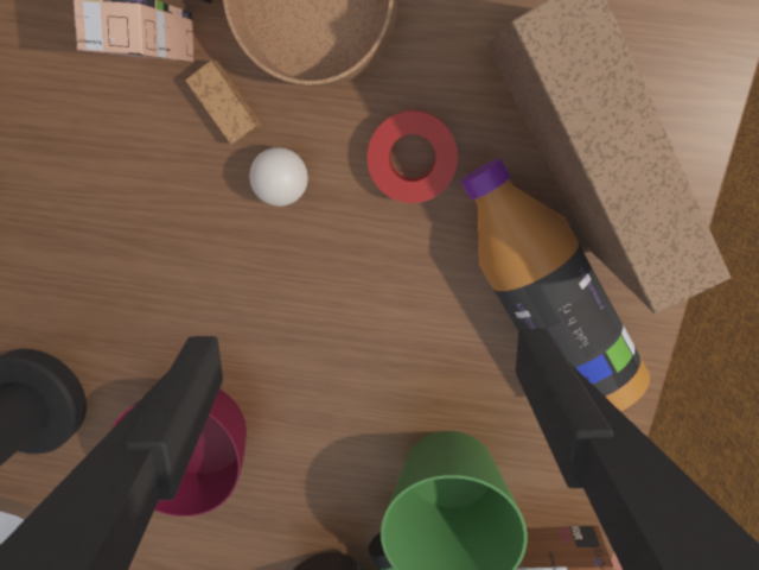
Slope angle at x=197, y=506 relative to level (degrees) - 82°
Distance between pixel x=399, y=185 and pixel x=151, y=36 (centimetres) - 17.8 centimeters
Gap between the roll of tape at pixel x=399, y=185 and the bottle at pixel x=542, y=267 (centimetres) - 0.8 centimeters
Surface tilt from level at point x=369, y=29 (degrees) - 0°
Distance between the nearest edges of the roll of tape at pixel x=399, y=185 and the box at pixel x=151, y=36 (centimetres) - 13.5 centimeters
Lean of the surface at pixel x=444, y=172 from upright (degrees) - 90°
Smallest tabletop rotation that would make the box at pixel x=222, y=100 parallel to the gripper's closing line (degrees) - 57°
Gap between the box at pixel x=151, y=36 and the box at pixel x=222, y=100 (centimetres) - 1.0 centimeters
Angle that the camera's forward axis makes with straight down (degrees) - 18°
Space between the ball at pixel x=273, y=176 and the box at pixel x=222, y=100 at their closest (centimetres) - 1.7 centimeters
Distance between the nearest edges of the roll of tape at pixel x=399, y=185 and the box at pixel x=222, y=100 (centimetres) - 7.9 centimeters
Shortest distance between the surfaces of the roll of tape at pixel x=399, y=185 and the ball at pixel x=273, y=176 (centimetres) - 4.3 centimeters
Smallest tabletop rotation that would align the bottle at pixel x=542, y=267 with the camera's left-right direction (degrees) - 58°
